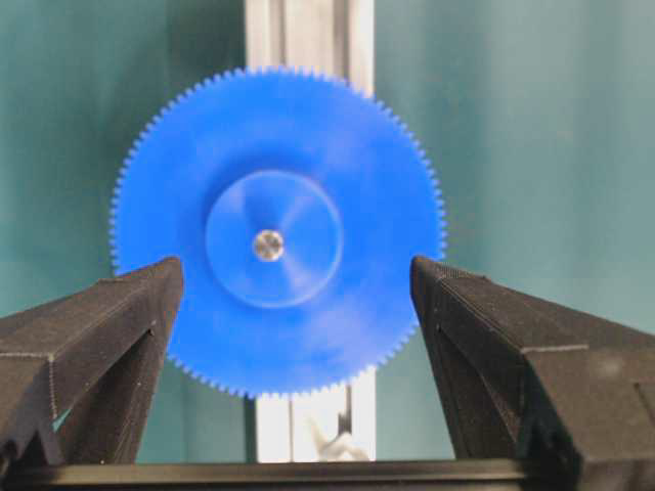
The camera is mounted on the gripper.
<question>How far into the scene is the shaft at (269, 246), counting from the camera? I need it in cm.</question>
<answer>26.3</answer>
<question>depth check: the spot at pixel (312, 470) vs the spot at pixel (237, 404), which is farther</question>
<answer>spot at pixel (237, 404)</answer>
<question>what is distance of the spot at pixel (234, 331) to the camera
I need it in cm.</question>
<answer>29.4</answer>
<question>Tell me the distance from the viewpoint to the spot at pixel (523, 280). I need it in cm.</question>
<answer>33.5</answer>
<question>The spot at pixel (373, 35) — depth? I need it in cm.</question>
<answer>32.3</answer>
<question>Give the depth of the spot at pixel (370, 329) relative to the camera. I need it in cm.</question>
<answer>29.3</answer>
